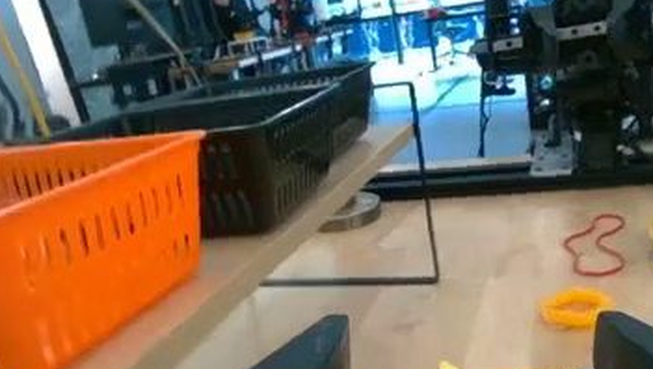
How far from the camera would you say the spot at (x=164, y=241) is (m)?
0.241 m
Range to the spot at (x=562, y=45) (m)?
0.541 m
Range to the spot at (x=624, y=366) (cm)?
8.5 cm
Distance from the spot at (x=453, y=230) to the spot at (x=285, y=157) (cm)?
38.1 cm
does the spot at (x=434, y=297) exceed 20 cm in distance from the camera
yes
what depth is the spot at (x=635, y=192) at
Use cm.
64.6 cm
